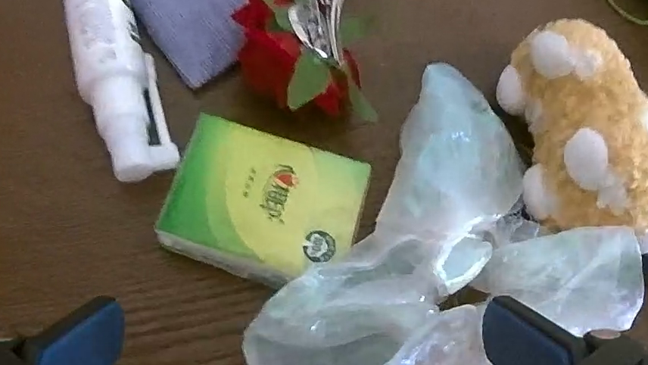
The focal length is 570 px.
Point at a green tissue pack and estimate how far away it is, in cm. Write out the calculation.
Position in the image: (261, 206)
Endpoints: (240, 275), (284, 138)
Apparent size = sqrt((284 - 240)**2 + (275 - 138)**2) = 144 px
True size ~ 5.2 cm
Distance = focal length * true size / apparent size = 570 * 5.2 / 144 = 20.6 cm
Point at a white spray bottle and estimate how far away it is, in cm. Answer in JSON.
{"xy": [113, 73], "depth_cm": 20.3}
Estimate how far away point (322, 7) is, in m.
0.227
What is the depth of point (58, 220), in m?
0.202
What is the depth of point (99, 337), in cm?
11.7
